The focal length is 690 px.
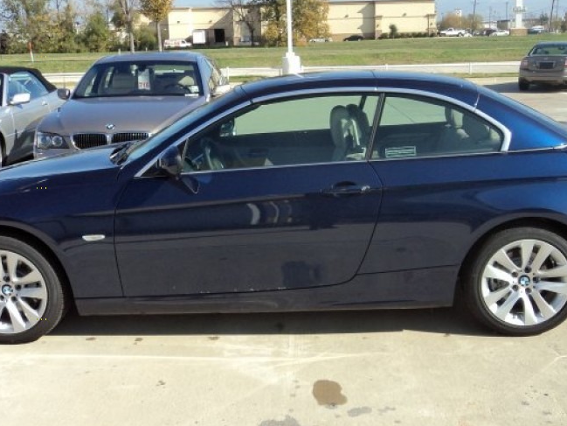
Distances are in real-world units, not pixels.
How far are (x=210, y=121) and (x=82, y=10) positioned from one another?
68.8 metres

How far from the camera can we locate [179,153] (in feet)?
12.9

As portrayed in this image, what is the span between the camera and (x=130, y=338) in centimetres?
419

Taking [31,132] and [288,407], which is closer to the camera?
[288,407]

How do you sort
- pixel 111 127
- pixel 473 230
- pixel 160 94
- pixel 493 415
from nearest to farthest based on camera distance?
pixel 493 415 → pixel 473 230 → pixel 111 127 → pixel 160 94

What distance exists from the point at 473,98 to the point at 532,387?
1676mm

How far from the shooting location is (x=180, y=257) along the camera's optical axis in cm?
389

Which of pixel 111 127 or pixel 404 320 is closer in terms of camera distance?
pixel 404 320

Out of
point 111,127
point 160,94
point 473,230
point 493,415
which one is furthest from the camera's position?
point 160,94

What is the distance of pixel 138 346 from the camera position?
13.4ft

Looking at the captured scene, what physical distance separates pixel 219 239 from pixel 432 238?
3.93 feet

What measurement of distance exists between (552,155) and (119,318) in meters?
2.88

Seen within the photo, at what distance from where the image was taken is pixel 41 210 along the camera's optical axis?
394 cm

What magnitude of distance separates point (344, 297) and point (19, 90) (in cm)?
739

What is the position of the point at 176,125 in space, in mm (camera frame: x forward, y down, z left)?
(4266, -539, 661)

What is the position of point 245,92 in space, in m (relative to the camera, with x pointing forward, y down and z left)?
(4.17, -0.73, 0.23)

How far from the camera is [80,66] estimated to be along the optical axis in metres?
34.4

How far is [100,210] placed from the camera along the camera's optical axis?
3.90m

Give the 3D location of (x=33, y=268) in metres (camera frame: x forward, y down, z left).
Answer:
(4.02, 0.32, 1.44)

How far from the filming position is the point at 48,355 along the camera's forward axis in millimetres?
4016

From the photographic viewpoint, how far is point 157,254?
12.8 feet

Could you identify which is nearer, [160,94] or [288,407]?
[288,407]

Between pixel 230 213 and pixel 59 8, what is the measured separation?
224ft
